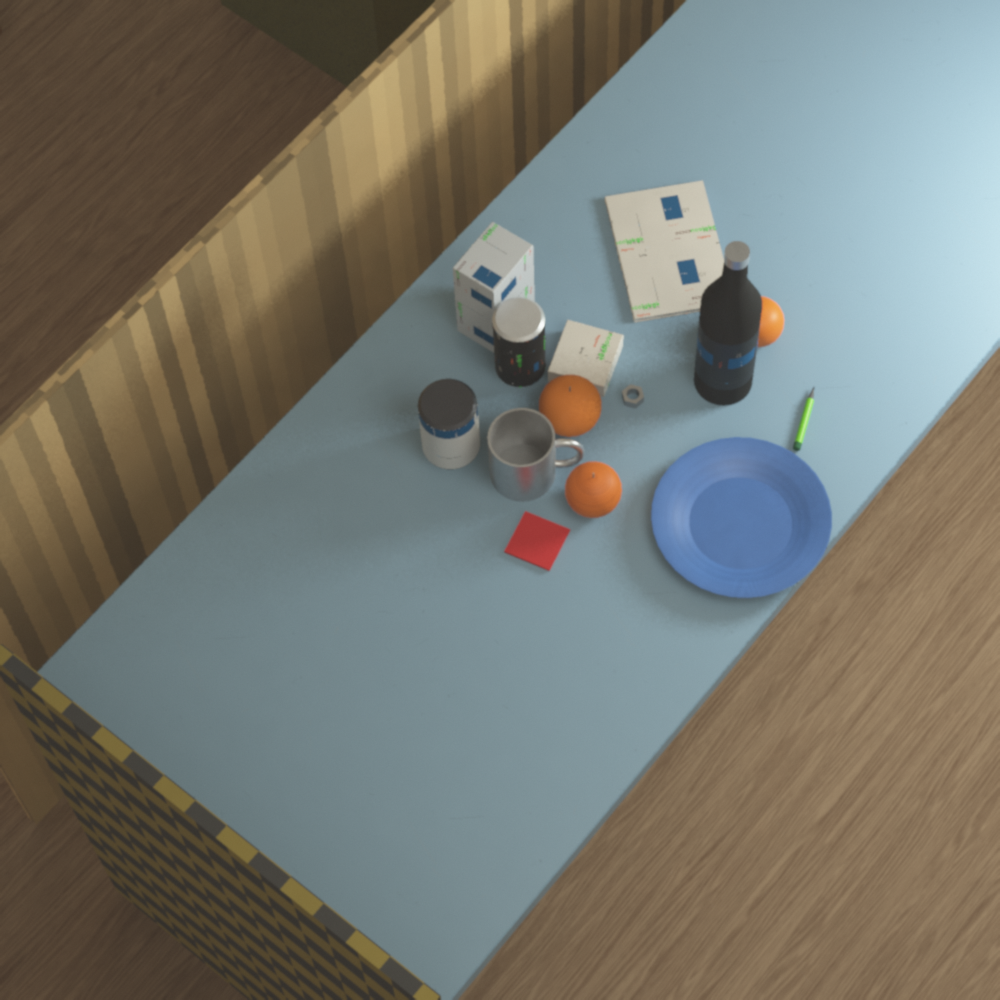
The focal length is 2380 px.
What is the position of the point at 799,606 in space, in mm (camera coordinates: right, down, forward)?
(475, 169, 3778)

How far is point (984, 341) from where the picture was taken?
121.79 inches

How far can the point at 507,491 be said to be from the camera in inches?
117.67

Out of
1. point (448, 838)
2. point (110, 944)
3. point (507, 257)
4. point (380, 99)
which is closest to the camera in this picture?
point (448, 838)

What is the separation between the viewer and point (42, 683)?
2.794 meters

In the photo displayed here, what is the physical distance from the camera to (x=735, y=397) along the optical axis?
9.993 ft

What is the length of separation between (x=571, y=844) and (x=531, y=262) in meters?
0.746

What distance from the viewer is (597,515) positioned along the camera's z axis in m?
2.958

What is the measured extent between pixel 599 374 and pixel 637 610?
0.325 metres

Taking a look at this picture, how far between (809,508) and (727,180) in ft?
1.684

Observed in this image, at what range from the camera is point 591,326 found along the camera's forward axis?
3.087m

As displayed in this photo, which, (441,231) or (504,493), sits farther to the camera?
(441,231)

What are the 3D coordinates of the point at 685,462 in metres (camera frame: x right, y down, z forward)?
(0.234, -0.047, 3.001)

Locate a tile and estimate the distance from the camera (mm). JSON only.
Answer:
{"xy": [537, 541], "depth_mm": 2972}

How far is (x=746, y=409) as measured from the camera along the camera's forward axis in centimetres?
305.6

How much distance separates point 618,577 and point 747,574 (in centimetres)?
15.9

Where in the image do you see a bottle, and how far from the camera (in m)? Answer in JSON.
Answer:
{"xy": [728, 331], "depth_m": 2.899}

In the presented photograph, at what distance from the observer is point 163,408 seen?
3.189 meters

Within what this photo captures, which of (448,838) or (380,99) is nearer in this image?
(448,838)
